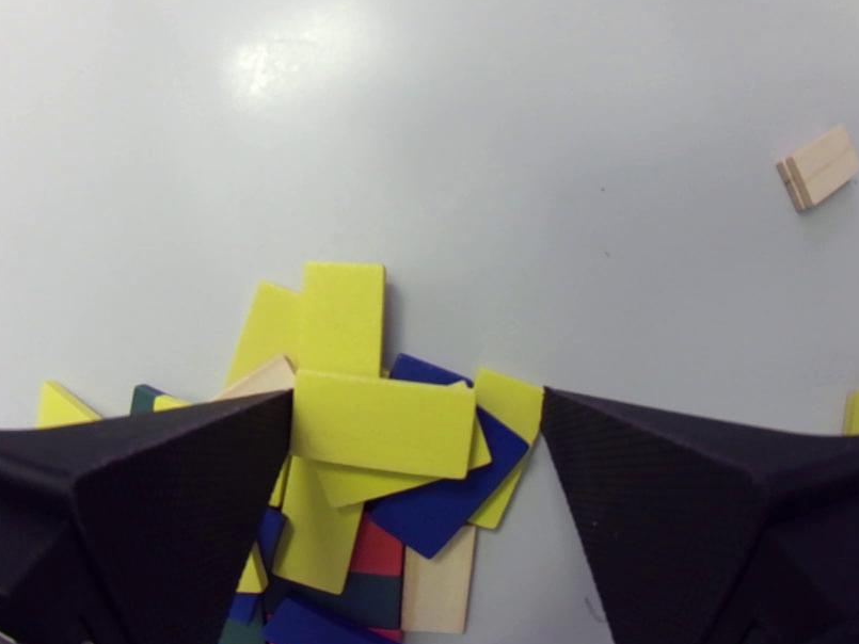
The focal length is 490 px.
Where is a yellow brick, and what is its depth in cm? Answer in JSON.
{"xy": [344, 287], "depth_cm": 12.1}
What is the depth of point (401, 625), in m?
0.119
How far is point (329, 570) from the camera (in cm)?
11.4
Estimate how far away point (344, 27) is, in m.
0.141
